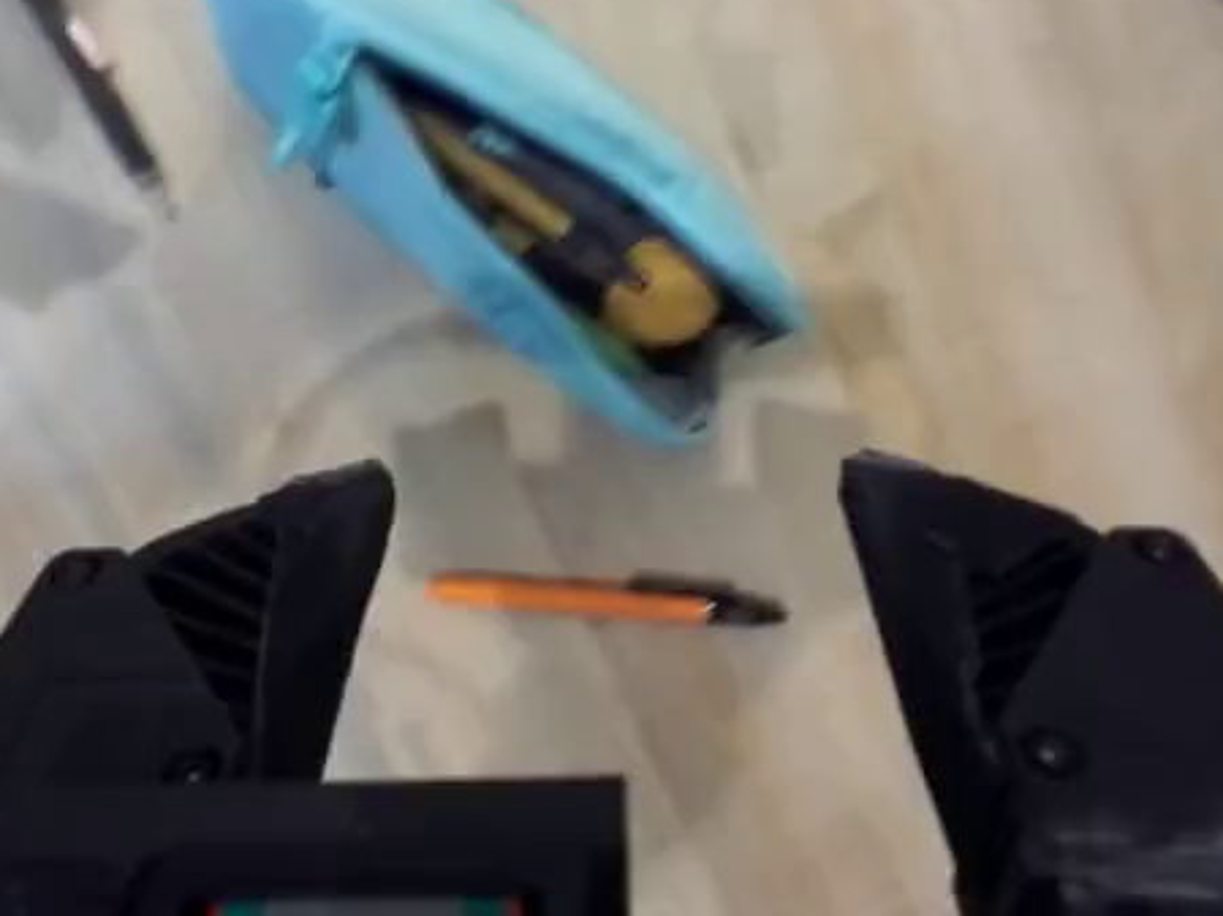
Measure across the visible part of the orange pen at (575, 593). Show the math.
True span ≈ 14.7 cm
Edges: (425, 586), (780, 604)
Apparent span = √((780 - 425)² + (604 - 586)²) = 355 px
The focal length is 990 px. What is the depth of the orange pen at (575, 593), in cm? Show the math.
Depth = focal length · true span / apparent span = 990 · 14.7 / 355 = 41.0 cm
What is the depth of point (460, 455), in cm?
39.8
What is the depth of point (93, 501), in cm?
39.0
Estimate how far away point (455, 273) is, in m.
0.32
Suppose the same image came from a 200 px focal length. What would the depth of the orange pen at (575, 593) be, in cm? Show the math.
Depth = focal length · true span / apparent span = 200 · 14.7 / 355 = 8.3 cm
